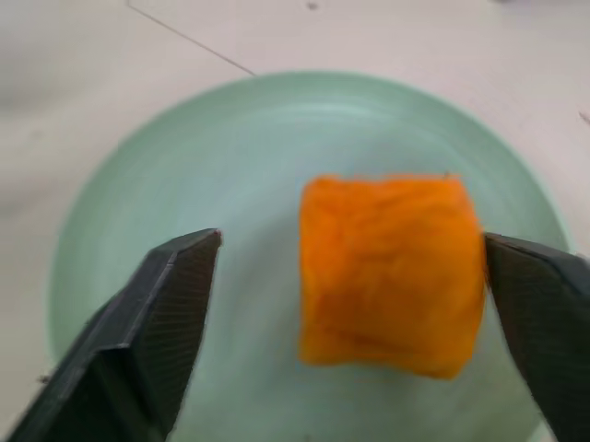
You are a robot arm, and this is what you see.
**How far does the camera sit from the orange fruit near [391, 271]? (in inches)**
~3.8 inches.

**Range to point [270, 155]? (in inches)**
~7.7 inches.

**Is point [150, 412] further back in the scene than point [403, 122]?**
No.

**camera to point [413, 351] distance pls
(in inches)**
~3.6 inches.

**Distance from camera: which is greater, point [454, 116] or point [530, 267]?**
Point [454, 116].

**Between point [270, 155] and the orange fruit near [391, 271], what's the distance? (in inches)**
~4.7 inches.

